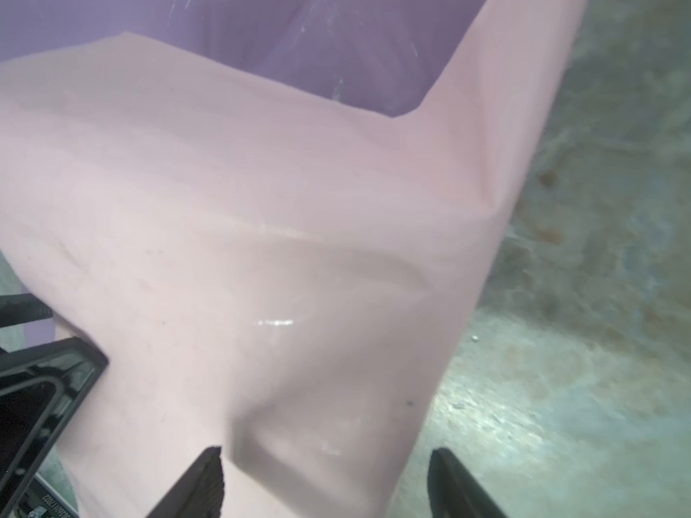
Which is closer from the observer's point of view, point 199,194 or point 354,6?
point 199,194

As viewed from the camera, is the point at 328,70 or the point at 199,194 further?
the point at 328,70

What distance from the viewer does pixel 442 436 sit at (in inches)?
5.80

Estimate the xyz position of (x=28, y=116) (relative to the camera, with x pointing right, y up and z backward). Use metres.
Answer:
(-0.075, 0.032, -0.077)

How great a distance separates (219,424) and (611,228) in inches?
5.21

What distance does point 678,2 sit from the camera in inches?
3.88

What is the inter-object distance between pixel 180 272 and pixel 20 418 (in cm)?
9.5

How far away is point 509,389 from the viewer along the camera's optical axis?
0.133 meters

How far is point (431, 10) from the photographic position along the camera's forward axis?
4.75 inches

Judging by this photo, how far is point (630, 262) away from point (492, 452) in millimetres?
84

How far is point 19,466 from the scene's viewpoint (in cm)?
11.0

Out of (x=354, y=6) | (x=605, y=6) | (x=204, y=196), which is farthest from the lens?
(x=354, y=6)

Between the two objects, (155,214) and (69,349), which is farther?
(69,349)

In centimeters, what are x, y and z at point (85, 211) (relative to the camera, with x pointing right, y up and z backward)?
(-6.3, 1.1, -7.8)

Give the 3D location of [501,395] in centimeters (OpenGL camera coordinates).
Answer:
(6.1, -5.1, -13.4)

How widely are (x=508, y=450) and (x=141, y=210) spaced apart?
15.2 cm

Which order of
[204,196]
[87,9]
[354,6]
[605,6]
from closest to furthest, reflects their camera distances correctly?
[204,196] < [605,6] < [354,6] < [87,9]

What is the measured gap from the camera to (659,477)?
4.66 inches

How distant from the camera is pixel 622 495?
0.124 m

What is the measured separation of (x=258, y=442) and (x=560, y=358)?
107 mm

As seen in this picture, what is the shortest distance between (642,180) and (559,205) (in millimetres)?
21

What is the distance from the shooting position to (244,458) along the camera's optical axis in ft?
0.301

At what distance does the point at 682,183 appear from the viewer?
0.104 m
